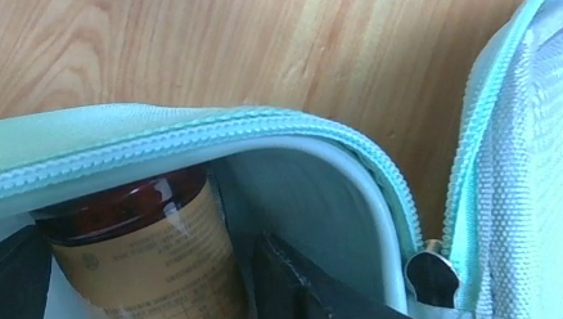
Between pixel (43, 147) and pixel (489, 7), the lens is nearest to pixel (43, 147).
